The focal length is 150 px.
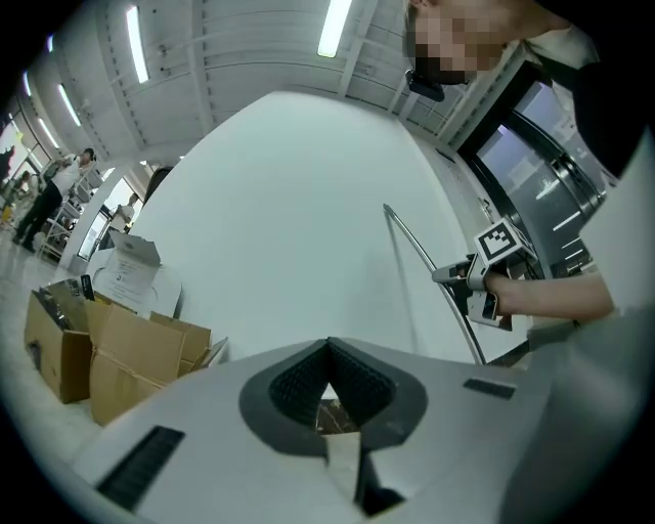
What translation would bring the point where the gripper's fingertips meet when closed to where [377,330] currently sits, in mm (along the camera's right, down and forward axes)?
(133, 141, 303)

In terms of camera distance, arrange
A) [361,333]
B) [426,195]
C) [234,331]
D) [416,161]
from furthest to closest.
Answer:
1. [416,161]
2. [426,195]
3. [361,333]
4. [234,331]

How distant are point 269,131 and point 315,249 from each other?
814 millimetres

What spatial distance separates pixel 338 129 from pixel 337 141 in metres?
0.225

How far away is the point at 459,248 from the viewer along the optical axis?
0.701 meters

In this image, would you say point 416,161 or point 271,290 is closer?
point 271,290

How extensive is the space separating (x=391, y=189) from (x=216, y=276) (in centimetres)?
81.8

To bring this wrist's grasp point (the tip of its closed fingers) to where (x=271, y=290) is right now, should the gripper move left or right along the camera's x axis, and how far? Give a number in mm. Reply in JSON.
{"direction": "left", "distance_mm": 155}

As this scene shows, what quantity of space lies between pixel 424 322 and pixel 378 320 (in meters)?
0.192

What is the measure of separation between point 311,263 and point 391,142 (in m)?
1.262

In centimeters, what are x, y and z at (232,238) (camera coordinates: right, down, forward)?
(-28.2, -7.1, 41.2)

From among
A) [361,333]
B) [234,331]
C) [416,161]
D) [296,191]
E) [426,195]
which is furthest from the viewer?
[416,161]

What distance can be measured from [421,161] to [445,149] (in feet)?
4.389

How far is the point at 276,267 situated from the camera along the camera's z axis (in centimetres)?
41.1

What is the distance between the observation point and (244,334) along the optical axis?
32.4 centimetres

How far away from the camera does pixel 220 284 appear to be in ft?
1.168

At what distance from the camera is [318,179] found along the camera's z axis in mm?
599

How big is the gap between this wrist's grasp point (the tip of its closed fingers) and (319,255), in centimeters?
35.7

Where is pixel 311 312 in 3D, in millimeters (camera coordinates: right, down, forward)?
(-43, 129, 385)

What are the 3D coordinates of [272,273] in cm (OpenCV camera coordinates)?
(-14.9, 3.0, 40.1)

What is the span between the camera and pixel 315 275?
42.7 centimetres

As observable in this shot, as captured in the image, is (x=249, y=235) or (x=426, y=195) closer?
(x=249, y=235)

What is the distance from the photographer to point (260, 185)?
514 millimetres

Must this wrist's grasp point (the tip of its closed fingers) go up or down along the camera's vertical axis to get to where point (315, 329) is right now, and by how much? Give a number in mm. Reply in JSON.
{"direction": "down", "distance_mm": 114}

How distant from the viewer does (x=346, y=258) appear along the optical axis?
1.557 ft

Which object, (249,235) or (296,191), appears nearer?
(249,235)

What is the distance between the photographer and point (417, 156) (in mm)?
1047
